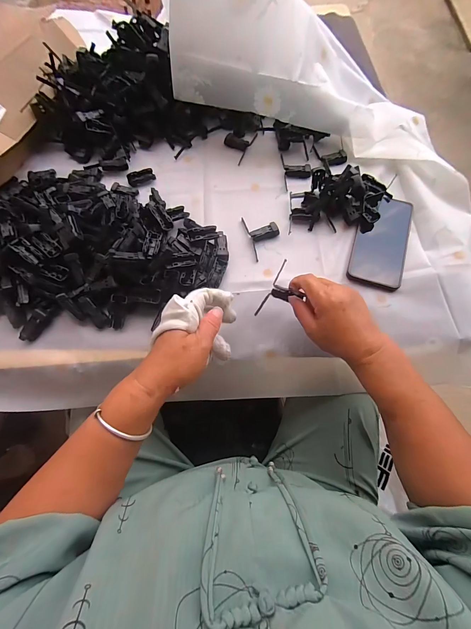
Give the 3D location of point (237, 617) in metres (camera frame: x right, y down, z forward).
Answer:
(0.001, 0.182, 0.167)

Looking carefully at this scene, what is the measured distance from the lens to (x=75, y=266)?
1.327ft

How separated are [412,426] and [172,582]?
251 mm

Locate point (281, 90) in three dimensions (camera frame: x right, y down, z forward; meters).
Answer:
(0.073, -0.356, 0.442)

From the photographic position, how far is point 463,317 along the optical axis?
386mm

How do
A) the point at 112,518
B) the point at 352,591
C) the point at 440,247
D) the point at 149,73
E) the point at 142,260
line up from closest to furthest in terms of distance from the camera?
the point at 352,591 → the point at 112,518 → the point at 142,260 → the point at 440,247 → the point at 149,73

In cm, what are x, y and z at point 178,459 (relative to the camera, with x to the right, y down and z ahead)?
(-9.3, 23.6, 45.4)

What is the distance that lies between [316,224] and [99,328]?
37.3 cm

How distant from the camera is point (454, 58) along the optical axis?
4.801 ft

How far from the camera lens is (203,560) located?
7.68 inches

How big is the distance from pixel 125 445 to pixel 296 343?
23.8 centimetres

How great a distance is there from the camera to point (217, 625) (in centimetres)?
16.4

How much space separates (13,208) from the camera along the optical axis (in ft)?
1.428

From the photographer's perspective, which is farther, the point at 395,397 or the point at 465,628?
the point at 395,397

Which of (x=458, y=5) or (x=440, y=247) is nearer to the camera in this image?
(x=440, y=247)

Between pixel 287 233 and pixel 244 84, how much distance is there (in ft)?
0.831

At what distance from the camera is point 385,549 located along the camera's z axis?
204mm

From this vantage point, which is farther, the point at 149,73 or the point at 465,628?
the point at 149,73

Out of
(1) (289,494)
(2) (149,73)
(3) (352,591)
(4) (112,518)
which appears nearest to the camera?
(3) (352,591)

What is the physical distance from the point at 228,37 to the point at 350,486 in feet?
2.212

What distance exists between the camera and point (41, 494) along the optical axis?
246 millimetres

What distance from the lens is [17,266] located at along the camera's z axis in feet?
1.345

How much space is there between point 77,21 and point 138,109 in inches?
16.25
